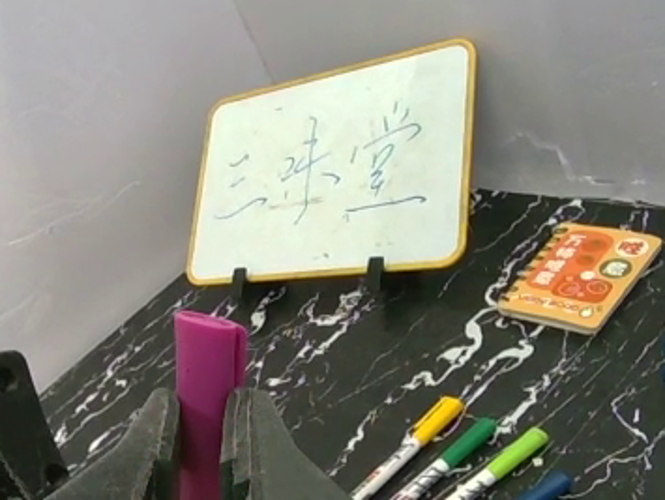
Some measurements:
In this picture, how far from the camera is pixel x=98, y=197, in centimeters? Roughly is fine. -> roughly 80cm
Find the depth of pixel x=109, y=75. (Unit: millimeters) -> roughly 787mm
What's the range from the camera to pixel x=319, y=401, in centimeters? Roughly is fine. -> roughly 58cm
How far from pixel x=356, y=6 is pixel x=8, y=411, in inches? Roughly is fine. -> roughly 25in
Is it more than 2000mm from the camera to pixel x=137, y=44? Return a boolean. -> false
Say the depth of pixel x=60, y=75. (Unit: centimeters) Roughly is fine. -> roughly 75cm
